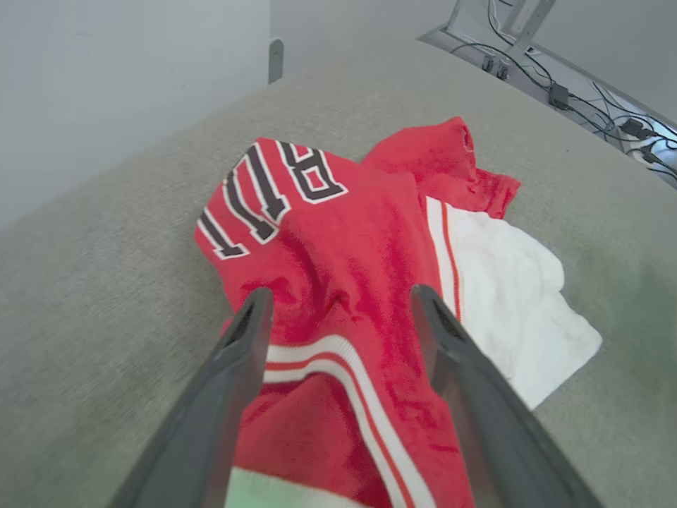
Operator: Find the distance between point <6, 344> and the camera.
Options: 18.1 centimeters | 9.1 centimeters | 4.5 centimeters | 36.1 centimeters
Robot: 18.1 centimeters
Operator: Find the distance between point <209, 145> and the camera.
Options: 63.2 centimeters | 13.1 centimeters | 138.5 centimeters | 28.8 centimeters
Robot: 28.8 centimeters
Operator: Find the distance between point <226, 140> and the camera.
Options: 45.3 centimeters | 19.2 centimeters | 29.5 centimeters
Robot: 29.5 centimeters
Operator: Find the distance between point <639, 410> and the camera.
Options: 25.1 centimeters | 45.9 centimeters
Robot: 25.1 centimeters
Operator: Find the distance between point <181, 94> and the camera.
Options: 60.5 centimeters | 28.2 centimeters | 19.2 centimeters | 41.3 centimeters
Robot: 41.3 centimeters
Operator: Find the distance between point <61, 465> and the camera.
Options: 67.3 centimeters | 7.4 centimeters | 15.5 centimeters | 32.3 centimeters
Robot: 15.5 centimeters
